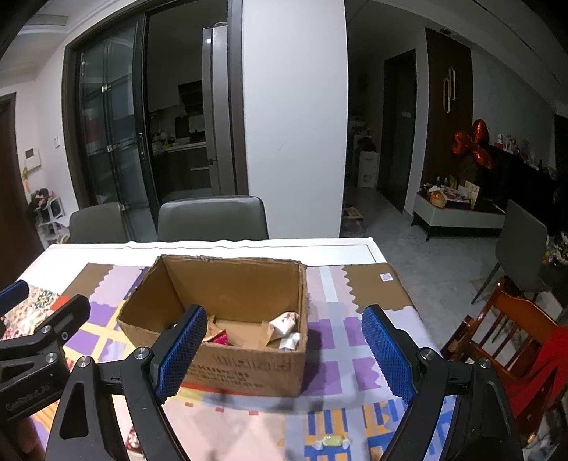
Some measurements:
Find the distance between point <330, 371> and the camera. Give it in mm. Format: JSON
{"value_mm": 304}
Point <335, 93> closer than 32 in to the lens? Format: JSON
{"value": false}
